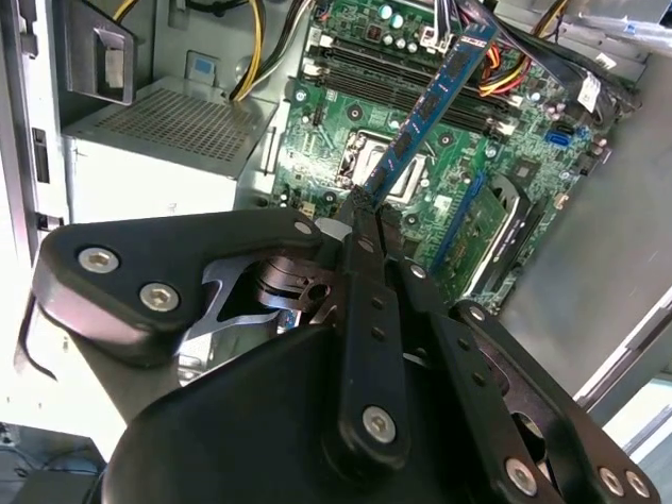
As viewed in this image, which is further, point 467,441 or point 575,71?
point 575,71

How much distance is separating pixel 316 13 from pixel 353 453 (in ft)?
0.958

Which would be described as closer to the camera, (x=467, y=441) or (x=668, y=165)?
(x=467, y=441)

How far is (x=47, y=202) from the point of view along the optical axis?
0.201 metres

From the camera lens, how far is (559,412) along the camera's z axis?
9.2cm

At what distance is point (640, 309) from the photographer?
265 mm

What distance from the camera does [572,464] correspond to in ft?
0.273

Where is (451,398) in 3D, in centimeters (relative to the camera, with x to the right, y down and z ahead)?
(2.2, 2.8, 8.0)

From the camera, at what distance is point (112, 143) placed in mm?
199

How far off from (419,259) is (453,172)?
88 millimetres

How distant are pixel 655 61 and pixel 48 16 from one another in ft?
1.202

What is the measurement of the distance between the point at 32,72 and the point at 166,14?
16.1 cm

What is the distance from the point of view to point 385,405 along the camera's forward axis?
0.226 ft

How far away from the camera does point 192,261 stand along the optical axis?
0.278ft

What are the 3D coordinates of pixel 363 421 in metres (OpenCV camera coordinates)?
(0.004, 0.026, 0.064)

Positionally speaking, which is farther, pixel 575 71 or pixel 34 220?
pixel 575 71

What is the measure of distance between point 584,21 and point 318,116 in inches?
6.95

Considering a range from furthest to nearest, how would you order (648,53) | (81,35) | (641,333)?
(648,53) > (641,333) > (81,35)

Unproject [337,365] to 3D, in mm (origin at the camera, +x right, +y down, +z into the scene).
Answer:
(0, 20, 76)

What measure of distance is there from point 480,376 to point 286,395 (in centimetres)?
4.1

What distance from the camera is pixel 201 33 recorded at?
0.304 m

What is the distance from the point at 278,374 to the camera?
0.240 feet

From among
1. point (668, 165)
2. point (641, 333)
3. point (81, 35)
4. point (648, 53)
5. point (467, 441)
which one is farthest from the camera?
point (648, 53)
